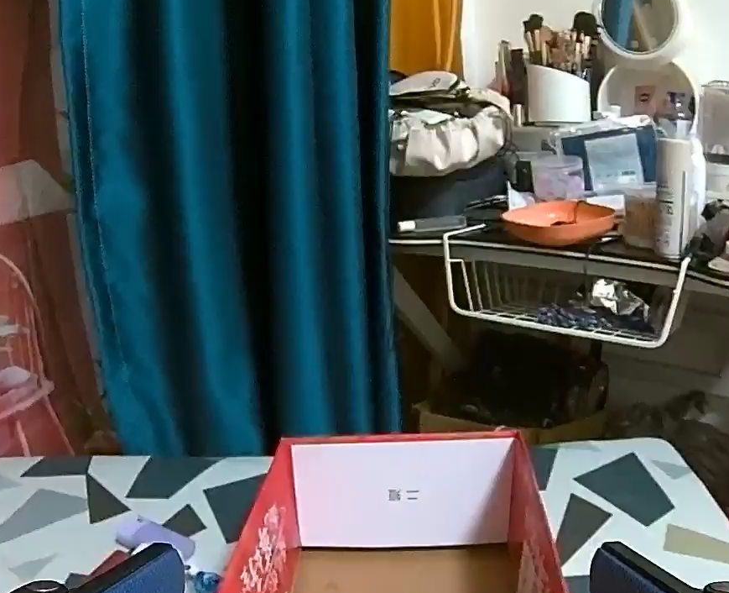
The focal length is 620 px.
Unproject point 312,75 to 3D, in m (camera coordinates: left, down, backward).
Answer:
(0.070, -0.295, -0.797)

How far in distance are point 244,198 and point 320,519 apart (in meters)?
0.41

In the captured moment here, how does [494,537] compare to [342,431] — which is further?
[342,431]

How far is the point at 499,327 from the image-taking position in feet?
4.46

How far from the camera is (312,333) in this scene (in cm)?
81.9

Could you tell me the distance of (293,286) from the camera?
79.4 cm

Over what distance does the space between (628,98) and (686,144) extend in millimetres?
492

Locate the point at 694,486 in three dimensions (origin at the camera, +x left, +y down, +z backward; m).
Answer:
(-0.394, 0.215, -0.649)

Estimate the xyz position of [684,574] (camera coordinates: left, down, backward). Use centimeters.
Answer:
(-30.9, 25.8, -50.3)

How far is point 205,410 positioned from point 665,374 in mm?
1005

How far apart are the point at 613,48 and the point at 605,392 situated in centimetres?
71.1

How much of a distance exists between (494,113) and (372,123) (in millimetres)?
227

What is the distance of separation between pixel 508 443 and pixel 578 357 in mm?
750

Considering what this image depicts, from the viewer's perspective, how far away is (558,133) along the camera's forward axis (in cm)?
100.8

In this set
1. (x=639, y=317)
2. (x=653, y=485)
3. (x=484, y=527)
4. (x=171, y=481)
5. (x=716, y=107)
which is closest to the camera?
(x=484, y=527)

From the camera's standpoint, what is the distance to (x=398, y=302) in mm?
1103

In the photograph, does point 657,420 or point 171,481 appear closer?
point 171,481

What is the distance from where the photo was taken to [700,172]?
76.8 cm

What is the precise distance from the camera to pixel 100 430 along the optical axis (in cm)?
134.3

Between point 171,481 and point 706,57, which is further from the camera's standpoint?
point 706,57

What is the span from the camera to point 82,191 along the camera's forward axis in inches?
27.15

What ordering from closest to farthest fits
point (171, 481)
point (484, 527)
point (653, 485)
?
point (484, 527) < point (653, 485) < point (171, 481)

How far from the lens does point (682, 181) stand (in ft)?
2.33
